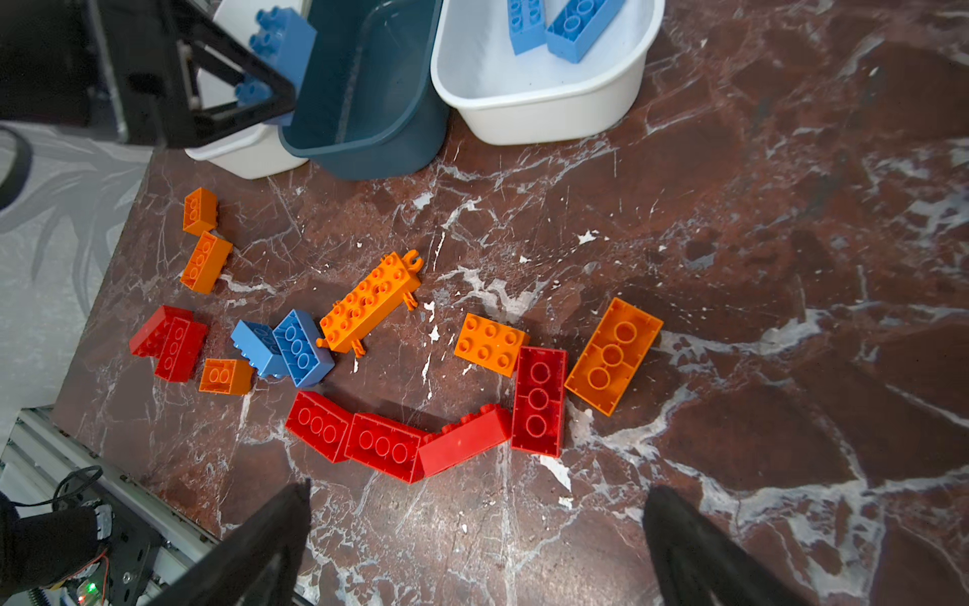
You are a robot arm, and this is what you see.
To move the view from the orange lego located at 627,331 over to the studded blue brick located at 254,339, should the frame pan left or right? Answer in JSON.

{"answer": "left"}

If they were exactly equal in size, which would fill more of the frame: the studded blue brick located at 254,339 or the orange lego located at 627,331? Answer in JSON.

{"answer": "the orange lego"}

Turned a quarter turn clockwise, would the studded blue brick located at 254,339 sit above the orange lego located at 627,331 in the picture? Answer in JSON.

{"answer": "yes"}

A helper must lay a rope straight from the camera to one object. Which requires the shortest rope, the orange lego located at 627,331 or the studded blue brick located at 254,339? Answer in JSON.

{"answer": "the orange lego"}

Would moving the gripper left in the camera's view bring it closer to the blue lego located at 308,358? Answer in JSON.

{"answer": "yes"}

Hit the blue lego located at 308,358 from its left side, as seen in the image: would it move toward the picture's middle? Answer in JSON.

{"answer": "yes"}

